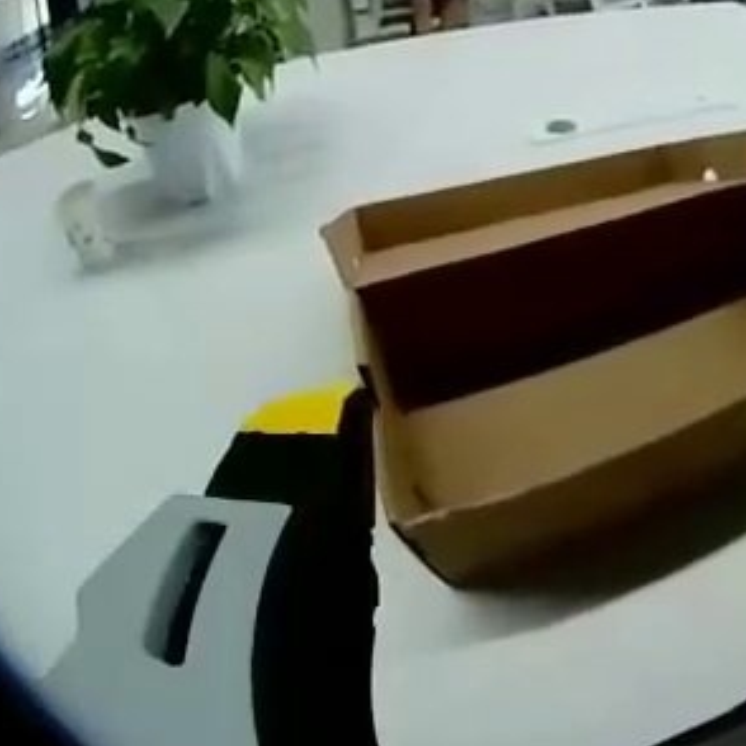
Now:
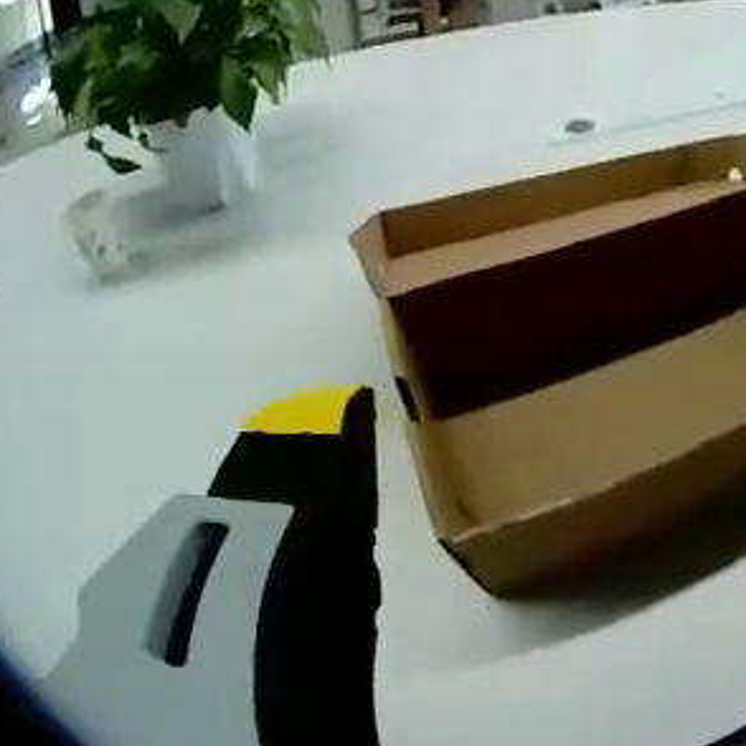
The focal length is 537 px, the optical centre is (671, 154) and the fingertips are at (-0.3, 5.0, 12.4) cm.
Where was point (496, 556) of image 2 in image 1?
[451, 544]
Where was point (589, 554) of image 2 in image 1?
[554, 544]
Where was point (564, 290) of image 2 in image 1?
[533, 286]
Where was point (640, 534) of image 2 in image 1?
[602, 526]
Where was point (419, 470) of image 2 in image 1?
[379, 458]
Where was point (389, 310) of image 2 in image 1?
[357, 301]
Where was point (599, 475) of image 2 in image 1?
[559, 465]
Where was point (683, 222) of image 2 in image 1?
[651, 220]
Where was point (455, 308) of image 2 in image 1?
[424, 300]
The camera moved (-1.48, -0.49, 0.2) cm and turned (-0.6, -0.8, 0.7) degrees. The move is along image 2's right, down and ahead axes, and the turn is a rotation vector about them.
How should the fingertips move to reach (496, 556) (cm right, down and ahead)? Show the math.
Match in image 1: (451, 544)
Lens distortion: too large to triangulate
Estimated depth ≈ 16.7 cm
Right of the camera ≈ -7.3 cm
Down from the camera ≈ 16.7 cm
Offset = (right, down, depth) - fingertips = (-7.3, 16.7, 16.7) - (-0.3, 5.0, 12.4) = (-7.0, 11.7, 4.3) cm
Between the fingers? no
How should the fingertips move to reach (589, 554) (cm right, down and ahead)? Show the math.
Match in image 1: (554, 544)
Lens distortion: too large to triangulate
Estimated depth ≈ 20.4 cm
Right of the camera ≈ -3.9 cm
Down from the camera ≈ 19.3 cm
Offset = (right, down, depth) - fingertips = (-3.9, 19.3, 20.4) - (-0.3, 5.0, 12.4) = (-3.6, 14.3, 8.0) cm
Between the fingers? no
